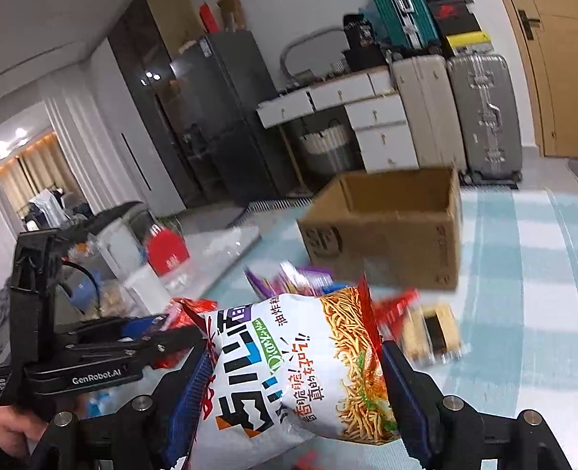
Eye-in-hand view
Q: For this image, determine the depth of the spot at (365, 367). In m, please.
A: Maybe 0.10 meters.
Q: When you look at this picture and think about how far things are from the camera, which would you say is nearer, the spot at (302, 248) or the spot at (96, 176)?
A: The spot at (302, 248), by the look of it.
Q: So how far away from us is the spot at (192, 189) in this picture in m?
A: Close to 2.98 meters.
Q: How far does the camera sit from the spot at (371, 35) in m?
A: Around 1.42 meters.
Q: If you stretched a string from the spot at (353, 150) straight to the spot at (302, 248), how long would it be in m?
A: That's roughly 1.62 meters.
Q: Length of the straight line joining the spot at (192, 189) and the spot at (95, 367) in m?
A: Looks like 3.05 meters.
Q: Give me the depth of the spot at (95, 367). In m, please.
A: Looks like 0.12 meters.
Q: the depth at the spot at (353, 150) in m?
A: Looks like 1.96 meters.
